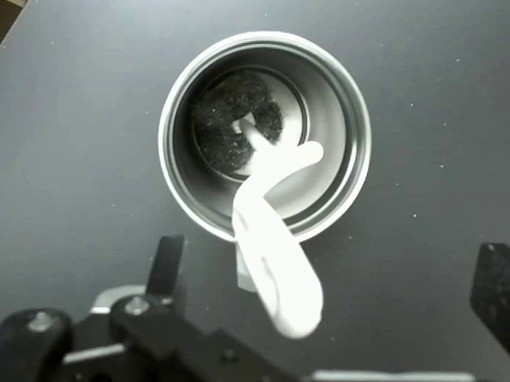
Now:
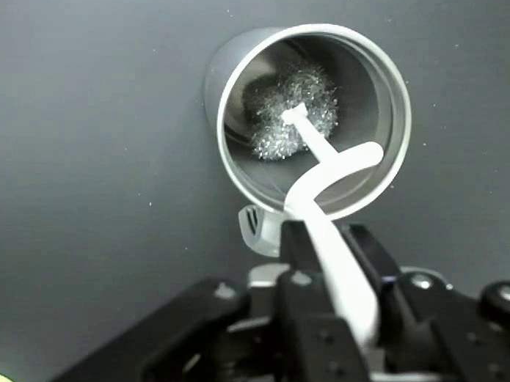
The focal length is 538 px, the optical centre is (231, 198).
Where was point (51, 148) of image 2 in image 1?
[59, 223]
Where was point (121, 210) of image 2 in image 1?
[136, 277]
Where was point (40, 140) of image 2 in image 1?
[48, 217]
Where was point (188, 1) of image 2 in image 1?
[174, 60]
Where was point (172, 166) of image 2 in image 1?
[181, 225]
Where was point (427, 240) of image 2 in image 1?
[463, 267]
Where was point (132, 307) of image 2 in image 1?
hidden
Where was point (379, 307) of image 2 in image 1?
moved
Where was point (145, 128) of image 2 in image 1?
[149, 190]
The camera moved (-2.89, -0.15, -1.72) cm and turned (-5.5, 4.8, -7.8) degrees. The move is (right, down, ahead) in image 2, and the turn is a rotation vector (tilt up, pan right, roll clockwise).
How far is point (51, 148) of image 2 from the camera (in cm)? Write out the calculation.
In image 1: (59, 223)
Lens distortion: small
Corrected for the turn = (59, 223) rotated by (5.5, -4.8, 7.8) degrees = (9, 144)
Parallax in x = 9 − 51 = -42 px
Pixels from centre = 9 − 231 = -222 px
Depth = (focal length × move right − pixels from centre × move ahead) ÷ parallax = (538 × (-2.89) − (-222) × (-1.72)) ÷ (-42) = (-1554.82 − 381.84) ÷ (-42) = -1936.66 ÷ (-42) = 46.1 cm
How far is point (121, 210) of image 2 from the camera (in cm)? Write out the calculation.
In image 1: (136, 277)
Lens distortion: small
Corrected for the turn = (136, 277) rotated by (5.5, -4.8, 7.8) degrees = (83, 209)
Parallax in x = 83 − 121 = -38 px
Pixels from centre = 83 − 231 = -148 px
Depth = (focal length × move right − pixels from centre × move ahead) ÷ parallax = (538 × (-2.89) − (-148) × (-1.72)) ÷ (-38) = (-1554.82 − 254.56) ÷ (-38) = -1809.38 ÷ (-38) = 47.6 cm
